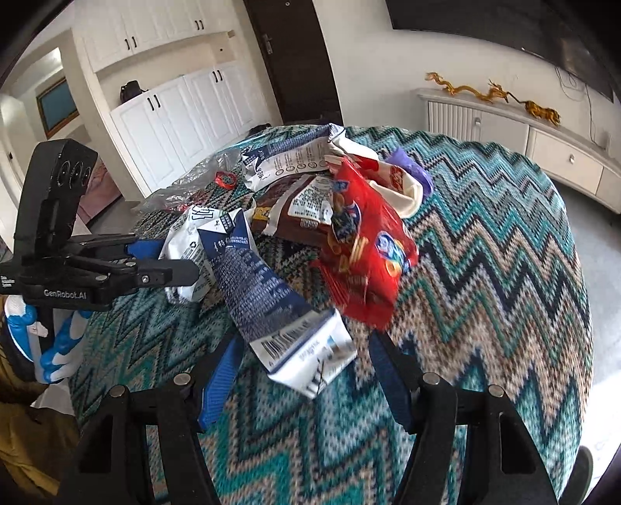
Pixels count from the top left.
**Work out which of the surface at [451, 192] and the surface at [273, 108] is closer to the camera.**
The surface at [451, 192]

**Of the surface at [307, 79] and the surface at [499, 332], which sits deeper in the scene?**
The surface at [307, 79]

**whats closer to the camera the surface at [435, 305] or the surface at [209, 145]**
The surface at [435, 305]

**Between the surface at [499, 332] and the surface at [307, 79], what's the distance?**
About 251.7 centimetres

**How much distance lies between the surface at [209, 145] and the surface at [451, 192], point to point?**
About 220.2 centimetres

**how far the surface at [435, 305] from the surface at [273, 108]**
About 274.5 centimetres

